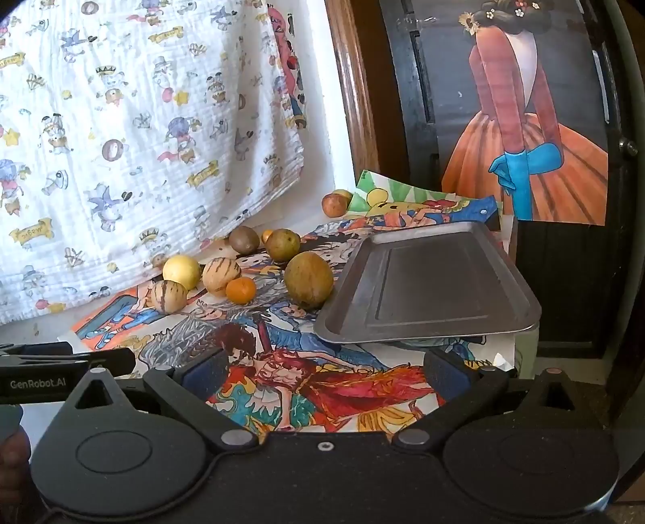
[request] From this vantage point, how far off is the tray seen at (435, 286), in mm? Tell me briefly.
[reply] Looks like 312 mm.
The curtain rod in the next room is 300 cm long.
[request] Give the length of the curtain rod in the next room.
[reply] 300 cm
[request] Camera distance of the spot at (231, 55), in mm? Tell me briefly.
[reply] 442 mm from the camera.
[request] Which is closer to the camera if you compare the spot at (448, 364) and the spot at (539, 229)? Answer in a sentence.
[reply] The spot at (448, 364) is closer to the camera.
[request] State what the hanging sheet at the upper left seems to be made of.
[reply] It seems to be made of thin woven fabric, such as cotton.
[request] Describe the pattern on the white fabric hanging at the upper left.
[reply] It is printed with small, colourful cartoon characters and little designs on a white background.
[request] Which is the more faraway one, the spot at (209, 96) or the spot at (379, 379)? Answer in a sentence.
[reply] The spot at (209, 96) is further.
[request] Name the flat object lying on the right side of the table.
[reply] a grey metal-looking tray
